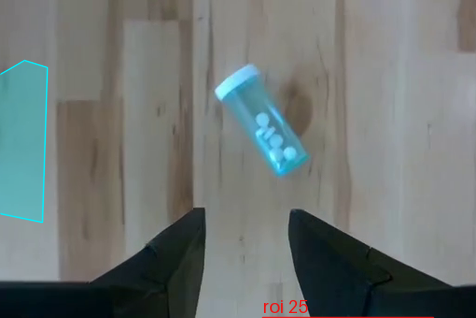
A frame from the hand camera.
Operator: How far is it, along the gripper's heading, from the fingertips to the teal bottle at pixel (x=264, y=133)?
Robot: The teal bottle at pixel (x=264, y=133) is 3.3 inches ahead.
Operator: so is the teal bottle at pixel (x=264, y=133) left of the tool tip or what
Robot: No.
